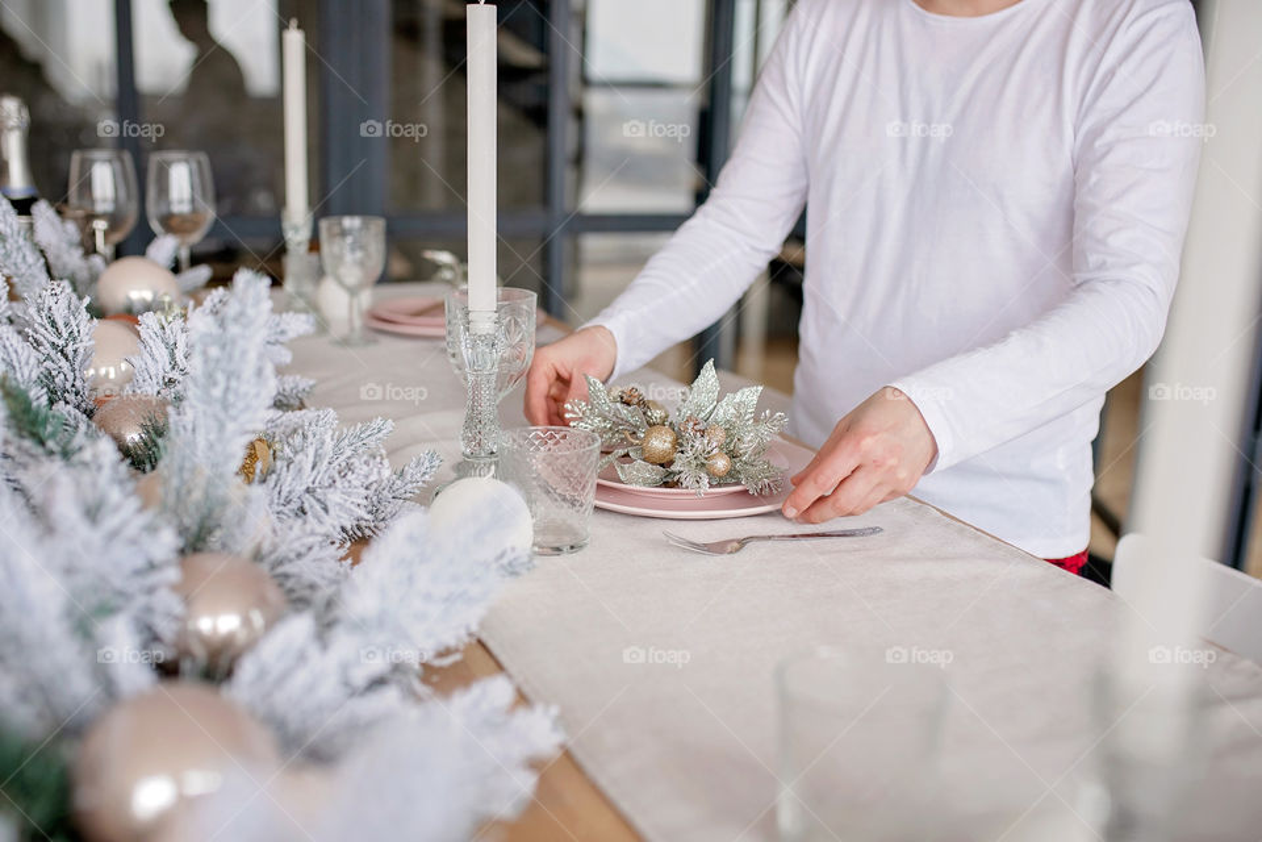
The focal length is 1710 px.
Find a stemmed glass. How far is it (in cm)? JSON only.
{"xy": [354, 262], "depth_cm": 219.5}
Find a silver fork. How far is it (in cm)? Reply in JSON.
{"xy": [748, 540], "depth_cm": 143.9}
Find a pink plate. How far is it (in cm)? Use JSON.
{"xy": [706, 503], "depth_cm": 153.0}
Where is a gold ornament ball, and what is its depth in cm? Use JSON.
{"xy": [224, 608], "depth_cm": 106.0}
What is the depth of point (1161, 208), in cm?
171.0
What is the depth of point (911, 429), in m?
1.510
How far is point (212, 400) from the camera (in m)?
1.097
